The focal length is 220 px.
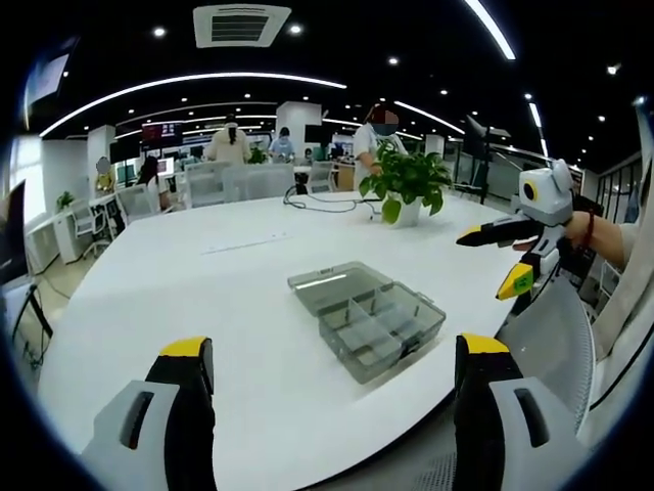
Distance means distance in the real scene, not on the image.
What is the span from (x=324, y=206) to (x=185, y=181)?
1322 millimetres

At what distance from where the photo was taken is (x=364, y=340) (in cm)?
29.8

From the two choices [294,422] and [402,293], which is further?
[402,293]

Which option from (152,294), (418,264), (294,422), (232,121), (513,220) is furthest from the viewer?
(232,121)

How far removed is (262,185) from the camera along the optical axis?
1.169 meters

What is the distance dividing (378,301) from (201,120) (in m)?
6.941

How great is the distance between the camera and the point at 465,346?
0.278ft

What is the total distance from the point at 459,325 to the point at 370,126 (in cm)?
172.5

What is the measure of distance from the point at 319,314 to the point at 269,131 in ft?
21.254

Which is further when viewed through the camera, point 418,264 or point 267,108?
point 267,108

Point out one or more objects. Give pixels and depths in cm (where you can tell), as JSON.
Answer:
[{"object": "potted plant", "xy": [404, 184], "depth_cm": 71.9}, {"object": "clear grey plastic box", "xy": [365, 318]}, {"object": "white table", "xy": [204, 298], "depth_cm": 35.5}]

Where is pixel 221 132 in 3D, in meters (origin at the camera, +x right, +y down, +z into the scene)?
(-1.197, -1.209, 1.870)

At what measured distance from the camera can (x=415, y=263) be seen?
0.531m

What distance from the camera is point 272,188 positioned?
1.208 metres

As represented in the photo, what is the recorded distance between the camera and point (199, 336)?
270mm

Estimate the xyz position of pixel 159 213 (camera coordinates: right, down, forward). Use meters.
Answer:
(-1.665, -0.304, 1.575)

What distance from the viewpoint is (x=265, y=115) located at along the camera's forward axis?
5.309 metres

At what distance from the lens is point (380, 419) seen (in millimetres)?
179
